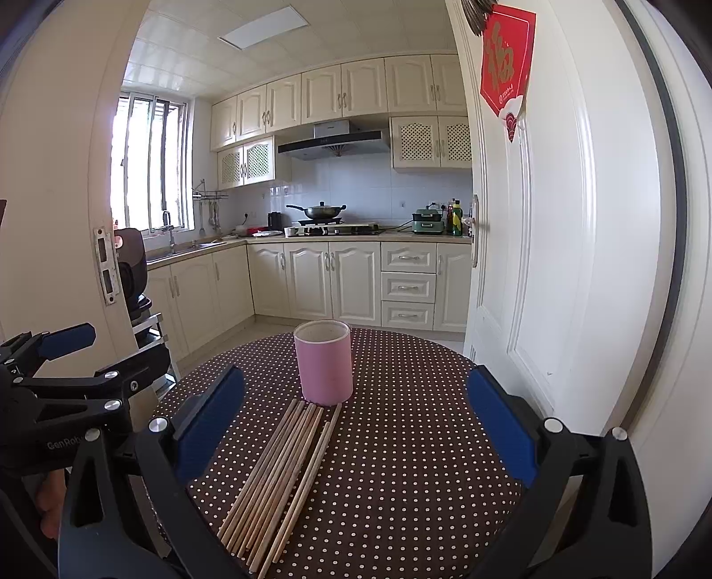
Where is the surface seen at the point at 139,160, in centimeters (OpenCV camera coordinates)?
(-181.4, -109.8, 157.0)

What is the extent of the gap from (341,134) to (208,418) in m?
2.254

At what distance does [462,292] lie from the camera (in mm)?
1842

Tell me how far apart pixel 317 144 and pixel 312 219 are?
0.646 meters

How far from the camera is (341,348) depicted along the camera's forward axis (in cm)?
34.5

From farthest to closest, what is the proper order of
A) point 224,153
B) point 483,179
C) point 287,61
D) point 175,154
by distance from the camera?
point 224,153 → point 175,154 → point 287,61 → point 483,179

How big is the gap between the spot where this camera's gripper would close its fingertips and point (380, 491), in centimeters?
19.2

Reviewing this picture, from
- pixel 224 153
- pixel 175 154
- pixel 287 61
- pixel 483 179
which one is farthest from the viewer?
pixel 224 153

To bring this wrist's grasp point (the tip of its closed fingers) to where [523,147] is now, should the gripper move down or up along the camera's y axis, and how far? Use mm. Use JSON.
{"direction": "up", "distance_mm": 342}

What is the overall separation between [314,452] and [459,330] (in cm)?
184.5

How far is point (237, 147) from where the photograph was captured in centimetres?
225.8

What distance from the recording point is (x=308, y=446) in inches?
11.28

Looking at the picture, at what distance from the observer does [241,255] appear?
218.6 cm

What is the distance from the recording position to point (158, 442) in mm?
54

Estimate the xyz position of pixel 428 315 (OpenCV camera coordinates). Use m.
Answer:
(0.527, 0.167, 1.963)

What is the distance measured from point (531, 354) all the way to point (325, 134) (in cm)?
213.6

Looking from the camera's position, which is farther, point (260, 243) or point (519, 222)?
point (260, 243)

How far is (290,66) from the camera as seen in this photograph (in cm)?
169.4

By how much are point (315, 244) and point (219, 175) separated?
4.674ft

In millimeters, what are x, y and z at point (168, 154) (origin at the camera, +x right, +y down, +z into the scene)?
(-1726, -1268, 1875)

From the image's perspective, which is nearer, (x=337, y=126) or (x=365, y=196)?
(x=337, y=126)

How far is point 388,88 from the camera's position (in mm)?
1681

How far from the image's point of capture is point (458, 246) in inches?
69.45

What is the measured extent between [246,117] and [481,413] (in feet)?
9.121

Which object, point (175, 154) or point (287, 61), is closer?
point (287, 61)

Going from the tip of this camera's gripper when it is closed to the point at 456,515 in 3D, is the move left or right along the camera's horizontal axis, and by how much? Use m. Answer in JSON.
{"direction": "right", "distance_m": 0.093}

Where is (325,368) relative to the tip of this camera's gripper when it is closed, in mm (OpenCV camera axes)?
(-42, 62, 219)
